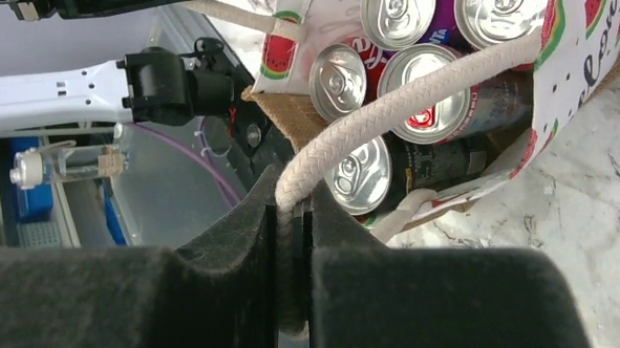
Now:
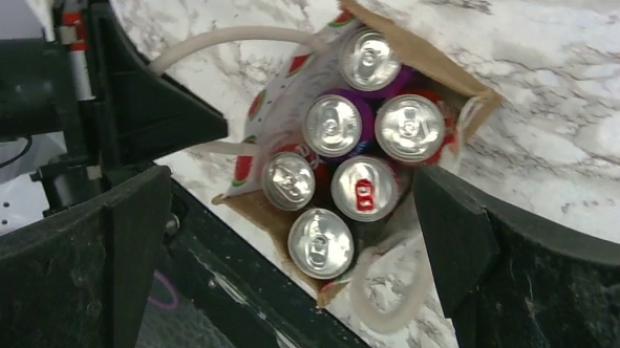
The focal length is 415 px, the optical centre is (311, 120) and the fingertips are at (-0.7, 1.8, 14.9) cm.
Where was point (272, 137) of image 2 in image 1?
[331, 26]
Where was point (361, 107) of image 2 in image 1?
out of view
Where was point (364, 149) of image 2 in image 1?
[442, 41]
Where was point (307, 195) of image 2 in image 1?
[357, 104]
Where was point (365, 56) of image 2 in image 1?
out of view
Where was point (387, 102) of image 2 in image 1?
out of view
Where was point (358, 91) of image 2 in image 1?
out of view
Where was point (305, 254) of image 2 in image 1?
[331, 176]
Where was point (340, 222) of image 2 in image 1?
[378, 140]
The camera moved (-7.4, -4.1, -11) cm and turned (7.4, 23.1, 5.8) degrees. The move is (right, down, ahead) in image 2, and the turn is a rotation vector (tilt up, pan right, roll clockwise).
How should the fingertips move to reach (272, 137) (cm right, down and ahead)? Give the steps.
Match in image 1: (331, 26)
Lens distortion: small
Without the rotation = (331, 26) rotated by (-7.4, -23.1, -5.8) degrees = (151, 84)
Disparity in x = 151 − 272 = -121 px
Pixels from centre = 151 − 311 = -160 px
Depth = (focal length × move right − pixels from centre × move ahead) ÷ disparity = (415 × (-7.4) − (-160) × (-11)) ÷ (-121) = (-3071 − 1760) ÷ (-121) = -4831 ÷ (-121) = 39.9 cm
Right of the camera = (x − centre x) × depth ÷ focal length = (272 − 311) × 39.9 ÷ 415 = -3.7 cm
Down from the camera = (y − centre y) × depth ÷ focal length = (137 − 120) × 39.9 ÷ 415 = 1.6 cm
From the fingertips = (right, down, depth) − fingertips = (-3.7, 1.6, 39.9) − (-0.7, 1.8, 14.9) = (-3.0, -0.2, 25.0) cm
Between the fingers? no
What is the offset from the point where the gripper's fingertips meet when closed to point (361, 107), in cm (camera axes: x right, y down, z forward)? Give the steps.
Match in image 1: out of view, so can't triangulate
Estimated depth ≈ 35.3 cm
Right of the camera = (x − centre x) × depth ÷ focal length = (361 − 311) × 35.3 ÷ 415 = 4.3 cm
Down from the camera = (y − centre y) × depth ÷ focal length = (107 − 120) × 35.3 ÷ 415 = -1.1 cm
From the fingertips = (right, down, depth) − fingertips = (4.3, -1.1, 35.3) − (-0.7, 1.8, 14.9) = (5.0, -2.9, 20.4) cm
Between the fingers? no
